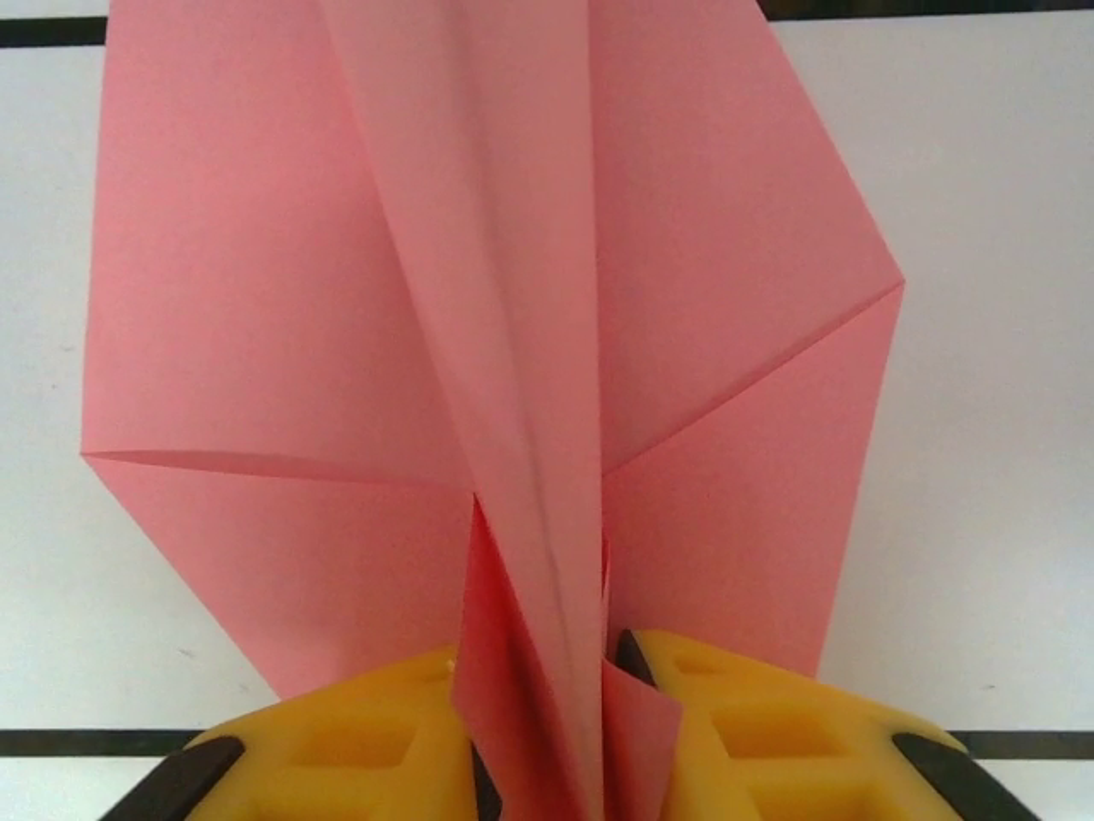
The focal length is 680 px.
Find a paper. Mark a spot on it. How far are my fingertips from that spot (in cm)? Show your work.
Where the fingertips would meet: pixel (561, 667), depth ≈ 9.3 cm
Paper: pixel (655, 277), depth ≈ 7.9 cm
Forward = object depth − fingertip depth = 7.9 − 9.3 = -1.4 cm
Right of the fingertips ≈ 1.1 cm
Down from the fingertips ≈ -5.1 cm
Total distance = √(forward² + right² + down²) = √((-1.4)² + 1.1² + (-5.1)²) = 5.4 cm
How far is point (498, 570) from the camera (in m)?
0.070
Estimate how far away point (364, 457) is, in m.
0.081
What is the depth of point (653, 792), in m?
0.064
